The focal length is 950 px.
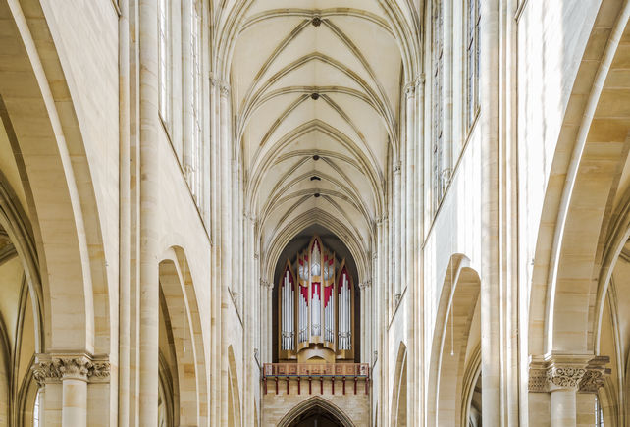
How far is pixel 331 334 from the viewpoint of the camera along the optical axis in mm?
43844

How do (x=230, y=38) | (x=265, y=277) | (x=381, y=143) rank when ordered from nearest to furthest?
(x=230, y=38) → (x=381, y=143) → (x=265, y=277)

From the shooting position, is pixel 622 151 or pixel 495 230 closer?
pixel 622 151

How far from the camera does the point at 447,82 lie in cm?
1828

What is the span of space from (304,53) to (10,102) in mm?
19391

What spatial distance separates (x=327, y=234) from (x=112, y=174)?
3320 centimetres

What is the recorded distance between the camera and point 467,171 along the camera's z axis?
15.5m

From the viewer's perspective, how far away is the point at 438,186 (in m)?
20.1

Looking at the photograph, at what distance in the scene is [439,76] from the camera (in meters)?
20.2

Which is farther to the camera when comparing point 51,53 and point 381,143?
point 381,143

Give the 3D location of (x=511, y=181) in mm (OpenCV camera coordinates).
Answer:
(2587, -426, 12539)

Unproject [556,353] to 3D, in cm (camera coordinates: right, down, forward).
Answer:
(281, 163, 1107)

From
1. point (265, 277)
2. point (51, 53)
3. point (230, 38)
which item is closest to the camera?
point (51, 53)

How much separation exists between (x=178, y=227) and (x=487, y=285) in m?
5.72

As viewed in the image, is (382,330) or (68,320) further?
(382,330)

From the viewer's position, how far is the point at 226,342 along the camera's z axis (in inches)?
885

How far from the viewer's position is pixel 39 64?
9.34 m

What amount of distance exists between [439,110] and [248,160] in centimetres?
1292

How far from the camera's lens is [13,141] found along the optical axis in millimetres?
10734

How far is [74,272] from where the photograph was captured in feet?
34.5

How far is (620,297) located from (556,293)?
341 inches

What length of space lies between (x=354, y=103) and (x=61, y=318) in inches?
843

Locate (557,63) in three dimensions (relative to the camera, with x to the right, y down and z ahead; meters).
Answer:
(2.64, -1.63, 10.36)
